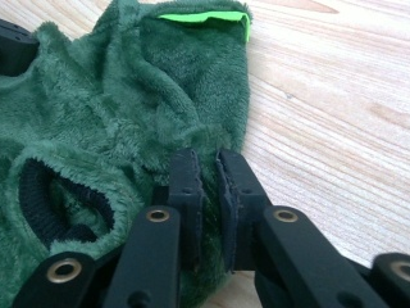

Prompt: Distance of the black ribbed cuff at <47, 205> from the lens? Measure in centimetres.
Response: The distance between the camera and the black ribbed cuff at <47, 205> comes out to 8.2 cm.

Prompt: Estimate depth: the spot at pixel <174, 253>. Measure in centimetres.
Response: Along the camera's viewing axis, the spot at pixel <174, 253> is 5.7 cm out.

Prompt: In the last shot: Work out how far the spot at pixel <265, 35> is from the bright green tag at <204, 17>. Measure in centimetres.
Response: Measured in 3D, the distance from the spot at pixel <265, 35> to the bright green tag at <204, 17> is 5.7 cm.

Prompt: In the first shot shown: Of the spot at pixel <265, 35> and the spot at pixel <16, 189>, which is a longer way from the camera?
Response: Of the spot at pixel <265, 35> and the spot at pixel <16, 189>, the one sitting further away is the spot at pixel <265, 35>.

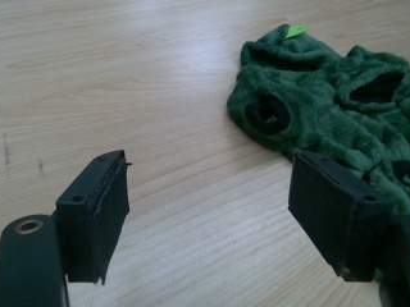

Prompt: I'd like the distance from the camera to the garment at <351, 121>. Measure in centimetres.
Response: The depth of the garment at <351, 121> is 22.3 cm.

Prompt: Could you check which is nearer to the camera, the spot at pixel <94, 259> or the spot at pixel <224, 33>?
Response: Of the spot at pixel <224, 33> and the spot at pixel <94, 259>, the one nearer the lens is the spot at pixel <94, 259>.

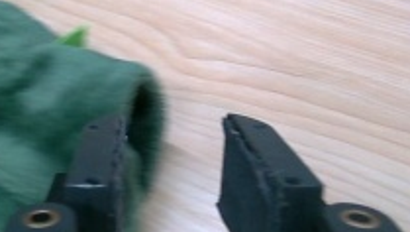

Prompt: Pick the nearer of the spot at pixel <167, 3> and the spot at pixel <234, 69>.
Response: Between the spot at pixel <167, 3> and the spot at pixel <234, 69>, the one that comes first in depth is the spot at pixel <234, 69>.

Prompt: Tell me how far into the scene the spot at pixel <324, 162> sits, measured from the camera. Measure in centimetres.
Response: Seen from the camera, the spot at pixel <324, 162> lies at a depth of 18.8 cm.

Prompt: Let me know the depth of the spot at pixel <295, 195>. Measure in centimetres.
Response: From the viewpoint of this photo, the spot at pixel <295, 195> is 7.7 cm away.

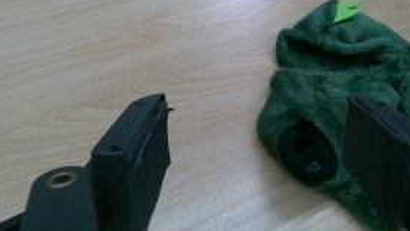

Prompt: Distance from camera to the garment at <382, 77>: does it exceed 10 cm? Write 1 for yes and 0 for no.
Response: 1

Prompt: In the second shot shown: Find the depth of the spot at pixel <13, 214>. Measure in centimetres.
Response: In camera coordinates, the spot at pixel <13, 214> has a depth of 16.4 cm.

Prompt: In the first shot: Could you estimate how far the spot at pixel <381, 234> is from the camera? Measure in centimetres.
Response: The z-distance from the camera to the spot at pixel <381, 234> is 10.9 cm.

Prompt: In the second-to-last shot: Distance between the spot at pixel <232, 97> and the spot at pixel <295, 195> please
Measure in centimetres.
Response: Measured in 3D, the distance from the spot at pixel <232, 97> to the spot at pixel <295, 195> is 13.8 cm.

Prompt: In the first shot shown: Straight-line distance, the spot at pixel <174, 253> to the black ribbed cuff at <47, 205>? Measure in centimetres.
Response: The spot at pixel <174, 253> and the black ribbed cuff at <47, 205> are 5.0 cm apart.

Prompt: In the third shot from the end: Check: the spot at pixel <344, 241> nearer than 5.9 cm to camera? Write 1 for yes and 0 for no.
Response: 0

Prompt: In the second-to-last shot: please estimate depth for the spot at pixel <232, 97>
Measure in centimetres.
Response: The photo places the spot at pixel <232, 97> at a depth of 21.2 cm.

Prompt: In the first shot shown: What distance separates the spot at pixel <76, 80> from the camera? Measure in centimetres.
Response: The camera is separated from the spot at pixel <76, 80> by 11.3 cm.

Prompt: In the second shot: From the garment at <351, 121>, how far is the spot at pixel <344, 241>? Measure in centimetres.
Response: Measured in 3D, the distance from the garment at <351, 121> to the spot at pixel <344, 241> is 17.1 cm.

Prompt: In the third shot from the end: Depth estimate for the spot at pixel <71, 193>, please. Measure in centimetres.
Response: Relative to the camera, the spot at pixel <71, 193> sits at a depth of 7.0 cm.

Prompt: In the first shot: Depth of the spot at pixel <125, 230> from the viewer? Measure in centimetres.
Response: As far as I can tell, the spot at pixel <125, 230> is 7.9 cm from the camera.

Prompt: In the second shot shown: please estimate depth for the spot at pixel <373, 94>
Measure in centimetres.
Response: The spot at pixel <373, 94> lies at roughly 25.5 cm from the camera.

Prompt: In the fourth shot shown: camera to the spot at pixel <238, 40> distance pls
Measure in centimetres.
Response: The spot at pixel <238, 40> is at a depth of 26.1 cm.

